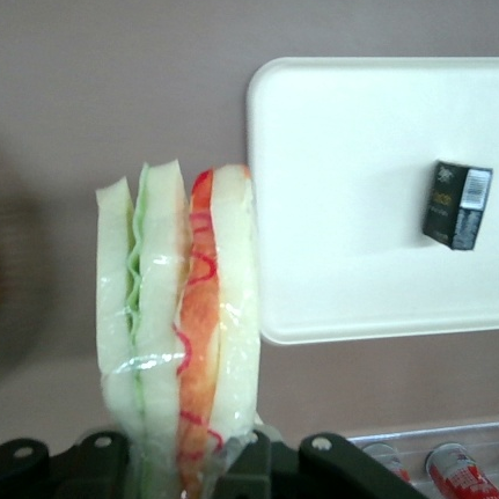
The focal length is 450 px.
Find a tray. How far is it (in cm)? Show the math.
Pixel: (351, 133)
Edge pixels: (431, 58), (431, 332)
Size in the image = 332 − 58 = 274 px
Physical size ≈ 26.7 cm
Depth = focal length × physical size / size in the image = 450 × 26.7 / 274 = 43.9 cm
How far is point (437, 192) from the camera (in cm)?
41.0
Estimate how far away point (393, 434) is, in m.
0.490
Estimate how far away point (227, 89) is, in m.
0.383
